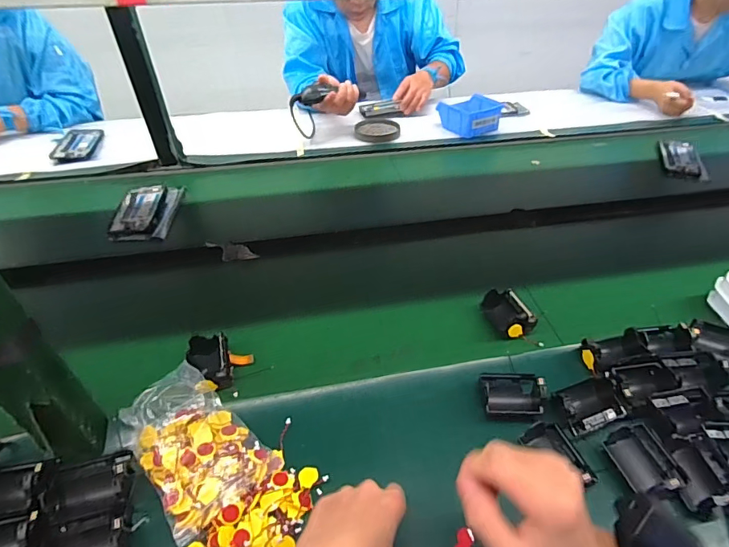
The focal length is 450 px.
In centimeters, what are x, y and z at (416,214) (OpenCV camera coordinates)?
(12.4, -13.2, 102.7)

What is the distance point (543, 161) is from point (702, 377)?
0.620m

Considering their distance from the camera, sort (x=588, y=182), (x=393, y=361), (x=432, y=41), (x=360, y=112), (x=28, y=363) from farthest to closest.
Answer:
(x=432, y=41)
(x=360, y=112)
(x=588, y=182)
(x=393, y=361)
(x=28, y=363)

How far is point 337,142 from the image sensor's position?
1.126 m

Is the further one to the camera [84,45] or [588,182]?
[84,45]

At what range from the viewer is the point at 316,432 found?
499 millimetres

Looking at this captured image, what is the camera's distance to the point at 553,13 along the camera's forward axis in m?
2.186

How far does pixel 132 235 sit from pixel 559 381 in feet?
2.436

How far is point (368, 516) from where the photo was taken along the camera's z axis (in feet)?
1.157

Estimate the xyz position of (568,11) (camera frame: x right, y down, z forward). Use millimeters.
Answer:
(994, -1261, 2137)

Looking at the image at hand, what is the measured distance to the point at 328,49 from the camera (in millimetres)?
1310

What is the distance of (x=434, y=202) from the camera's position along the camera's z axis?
1009 millimetres

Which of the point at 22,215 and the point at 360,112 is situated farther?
the point at 360,112

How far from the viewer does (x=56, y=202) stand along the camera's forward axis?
0.895 meters

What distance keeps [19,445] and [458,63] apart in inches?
54.36

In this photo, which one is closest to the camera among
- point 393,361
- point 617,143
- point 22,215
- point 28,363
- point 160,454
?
point 28,363

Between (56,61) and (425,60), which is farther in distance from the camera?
(425,60)

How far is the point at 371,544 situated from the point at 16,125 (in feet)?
4.191

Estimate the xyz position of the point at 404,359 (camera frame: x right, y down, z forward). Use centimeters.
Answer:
(5.5, 11.4, 58.5)

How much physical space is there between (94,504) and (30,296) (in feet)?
1.008

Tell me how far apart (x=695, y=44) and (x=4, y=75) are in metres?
1.888

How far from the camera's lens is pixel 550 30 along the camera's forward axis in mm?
2242

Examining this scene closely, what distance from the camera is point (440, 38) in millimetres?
1358
